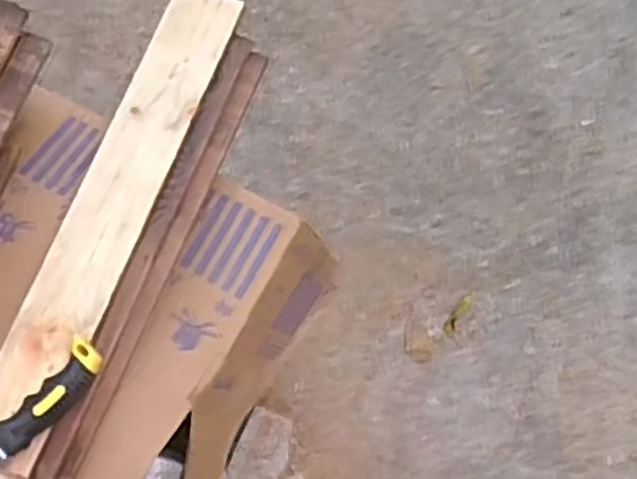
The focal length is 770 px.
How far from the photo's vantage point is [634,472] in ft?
4.09

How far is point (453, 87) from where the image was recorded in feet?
4.78

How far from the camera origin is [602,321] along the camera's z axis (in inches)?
48.39

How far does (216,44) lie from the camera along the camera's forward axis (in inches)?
33.28

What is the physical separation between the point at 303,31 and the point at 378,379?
2.407 ft

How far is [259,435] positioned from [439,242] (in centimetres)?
45.3

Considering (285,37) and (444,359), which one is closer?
(444,359)

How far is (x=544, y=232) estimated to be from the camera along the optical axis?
4.410 feet

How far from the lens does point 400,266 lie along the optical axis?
1.30m

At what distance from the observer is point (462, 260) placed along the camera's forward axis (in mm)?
1325

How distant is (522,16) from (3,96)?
3.503 feet

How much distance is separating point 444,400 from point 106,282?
685mm

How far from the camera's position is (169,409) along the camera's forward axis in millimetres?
792

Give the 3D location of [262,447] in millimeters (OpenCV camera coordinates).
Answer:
(-88, 330, 1205)

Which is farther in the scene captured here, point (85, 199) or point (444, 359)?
point (444, 359)

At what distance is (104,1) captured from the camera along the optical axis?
157.8cm

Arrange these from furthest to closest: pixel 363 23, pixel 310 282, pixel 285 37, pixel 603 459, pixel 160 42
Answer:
pixel 285 37 → pixel 363 23 → pixel 603 459 → pixel 310 282 → pixel 160 42

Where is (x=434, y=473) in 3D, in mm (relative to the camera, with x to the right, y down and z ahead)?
(175, 355, 1144)

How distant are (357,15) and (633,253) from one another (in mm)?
697

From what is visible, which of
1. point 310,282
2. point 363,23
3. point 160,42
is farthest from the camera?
point 363,23

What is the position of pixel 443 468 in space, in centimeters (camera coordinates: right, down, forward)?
(18.8, 34.5, 113.8)

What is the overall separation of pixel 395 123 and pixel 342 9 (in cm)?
30.1

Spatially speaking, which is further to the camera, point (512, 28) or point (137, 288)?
point (512, 28)
